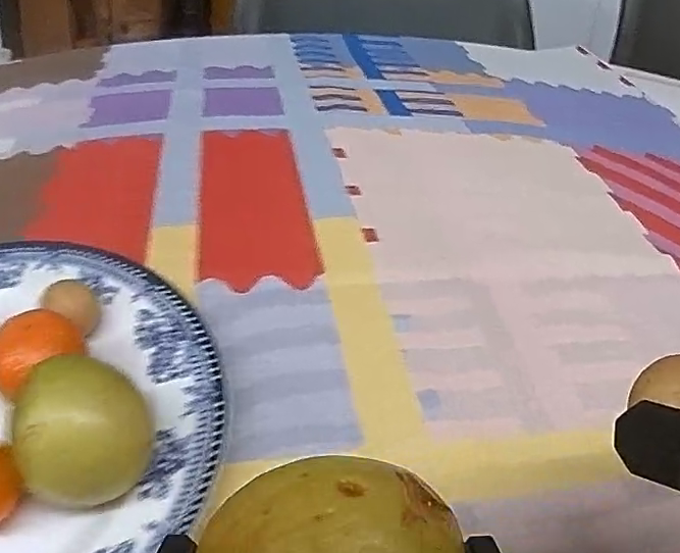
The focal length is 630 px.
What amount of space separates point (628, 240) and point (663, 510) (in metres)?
0.201

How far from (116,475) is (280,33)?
0.607 meters

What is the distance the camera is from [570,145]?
1.565ft

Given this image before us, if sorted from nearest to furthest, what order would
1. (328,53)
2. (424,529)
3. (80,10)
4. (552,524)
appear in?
(424,529), (552,524), (328,53), (80,10)

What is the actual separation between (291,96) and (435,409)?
1.077 feet

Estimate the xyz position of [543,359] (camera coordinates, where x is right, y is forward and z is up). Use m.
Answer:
(0.092, 0.270, -0.035)

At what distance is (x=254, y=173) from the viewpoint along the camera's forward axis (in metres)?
0.381

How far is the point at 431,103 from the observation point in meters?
0.508

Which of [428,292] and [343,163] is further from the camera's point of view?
[343,163]

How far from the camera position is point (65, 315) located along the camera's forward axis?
23.8 centimetres

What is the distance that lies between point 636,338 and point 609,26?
1173mm

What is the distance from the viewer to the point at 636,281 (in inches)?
13.00

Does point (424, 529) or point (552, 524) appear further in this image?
point (552, 524)

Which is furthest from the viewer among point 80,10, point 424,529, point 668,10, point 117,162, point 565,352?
point 80,10

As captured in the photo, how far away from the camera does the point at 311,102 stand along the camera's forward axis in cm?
48.3

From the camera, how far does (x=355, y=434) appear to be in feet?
0.743

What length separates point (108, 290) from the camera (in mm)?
266

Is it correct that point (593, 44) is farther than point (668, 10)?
Yes

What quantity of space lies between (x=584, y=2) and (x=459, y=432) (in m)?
1.236

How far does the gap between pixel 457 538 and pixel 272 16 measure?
67.4cm

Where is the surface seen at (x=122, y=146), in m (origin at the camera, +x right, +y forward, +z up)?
(-0.146, 0.405, 0.093)

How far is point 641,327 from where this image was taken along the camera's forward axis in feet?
0.976

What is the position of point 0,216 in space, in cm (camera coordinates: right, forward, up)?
(-19.8, 33.2, 4.2)
